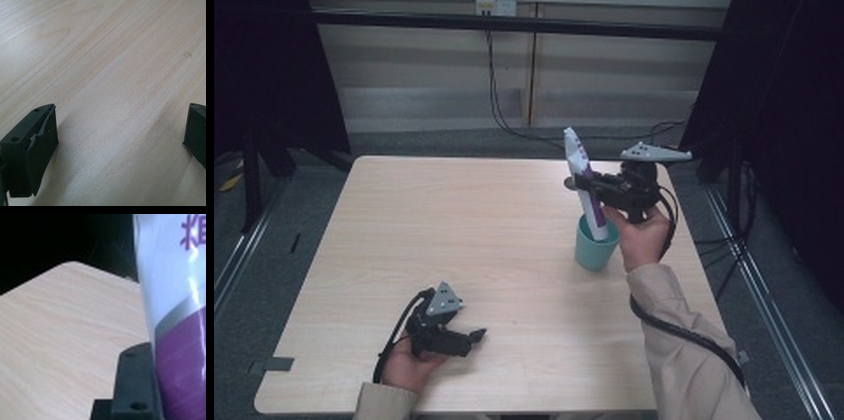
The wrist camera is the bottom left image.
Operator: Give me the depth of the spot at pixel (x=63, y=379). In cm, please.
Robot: 45.3
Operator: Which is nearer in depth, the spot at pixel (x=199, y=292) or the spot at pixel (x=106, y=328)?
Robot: spot at pixel (x=199, y=292)
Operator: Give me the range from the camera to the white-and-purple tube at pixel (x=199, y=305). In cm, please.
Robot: 8.3
